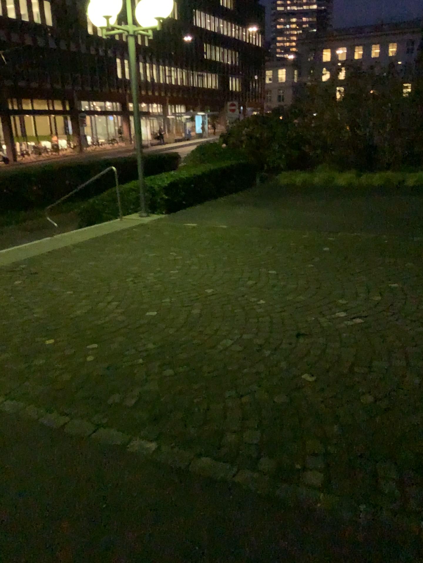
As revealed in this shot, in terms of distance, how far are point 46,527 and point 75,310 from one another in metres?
2.57

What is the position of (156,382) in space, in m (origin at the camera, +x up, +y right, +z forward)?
(-0.69, -0.35, 3.00)

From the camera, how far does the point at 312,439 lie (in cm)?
238

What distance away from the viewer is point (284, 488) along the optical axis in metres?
2.07

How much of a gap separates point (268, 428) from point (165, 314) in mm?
1827

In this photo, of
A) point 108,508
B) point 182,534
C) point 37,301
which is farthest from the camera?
point 37,301

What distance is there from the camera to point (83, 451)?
2367mm

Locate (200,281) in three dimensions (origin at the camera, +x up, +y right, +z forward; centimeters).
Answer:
(-7, -11, 495)

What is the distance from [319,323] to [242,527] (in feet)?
7.04

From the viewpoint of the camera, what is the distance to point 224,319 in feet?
13.0

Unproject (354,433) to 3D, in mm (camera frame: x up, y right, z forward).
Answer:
(-814, 742, 2416)

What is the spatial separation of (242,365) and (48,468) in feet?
4.56

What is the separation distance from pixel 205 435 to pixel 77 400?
2.85 feet

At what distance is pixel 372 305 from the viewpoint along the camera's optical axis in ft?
13.4

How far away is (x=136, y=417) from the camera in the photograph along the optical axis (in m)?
2.63

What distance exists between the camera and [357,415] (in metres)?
2.55

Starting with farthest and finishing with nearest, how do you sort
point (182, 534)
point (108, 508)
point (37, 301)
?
point (37, 301), point (108, 508), point (182, 534)

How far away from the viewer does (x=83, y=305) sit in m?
4.41

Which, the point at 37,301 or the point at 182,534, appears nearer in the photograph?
the point at 182,534

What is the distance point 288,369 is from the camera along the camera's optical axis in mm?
3078

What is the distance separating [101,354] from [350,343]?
71.4 inches
